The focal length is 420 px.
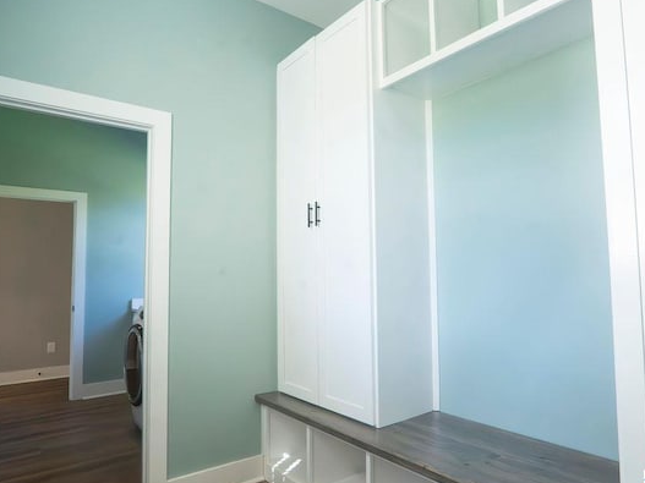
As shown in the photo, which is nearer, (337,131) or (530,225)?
(530,225)

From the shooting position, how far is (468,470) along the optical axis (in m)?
1.46

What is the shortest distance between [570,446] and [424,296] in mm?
875

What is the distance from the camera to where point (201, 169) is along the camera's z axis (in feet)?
8.00

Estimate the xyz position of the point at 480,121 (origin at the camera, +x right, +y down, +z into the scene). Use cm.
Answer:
(77, -58, 201)

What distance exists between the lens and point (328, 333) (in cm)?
220

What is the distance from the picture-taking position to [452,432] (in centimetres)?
183

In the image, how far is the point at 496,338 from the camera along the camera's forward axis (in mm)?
1895

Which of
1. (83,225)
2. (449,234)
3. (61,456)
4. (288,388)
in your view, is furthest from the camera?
(83,225)

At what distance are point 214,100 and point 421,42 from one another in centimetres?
121

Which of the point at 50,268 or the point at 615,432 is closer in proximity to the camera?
the point at 615,432

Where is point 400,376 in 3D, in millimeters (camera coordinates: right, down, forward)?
(377, 644, 1991)

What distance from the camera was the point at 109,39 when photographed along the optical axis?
2190 millimetres

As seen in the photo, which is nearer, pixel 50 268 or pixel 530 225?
pixel 530 225

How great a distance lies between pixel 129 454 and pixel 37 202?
3.79m

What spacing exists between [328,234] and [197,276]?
785 millimetres

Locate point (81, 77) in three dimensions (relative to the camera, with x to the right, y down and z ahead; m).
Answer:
(-1.17, -0.80, 2.11)

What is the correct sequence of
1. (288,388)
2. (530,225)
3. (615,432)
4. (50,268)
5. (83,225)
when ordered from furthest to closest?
(50,268)
(83,225)
(288,388)
(530,225)
(615,432)

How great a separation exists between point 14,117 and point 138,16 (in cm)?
285

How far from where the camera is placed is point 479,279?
1.97 meters

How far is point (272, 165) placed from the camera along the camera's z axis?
2.69 metres

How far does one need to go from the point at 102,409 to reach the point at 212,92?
3.22m

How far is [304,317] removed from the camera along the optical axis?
7.86 ft
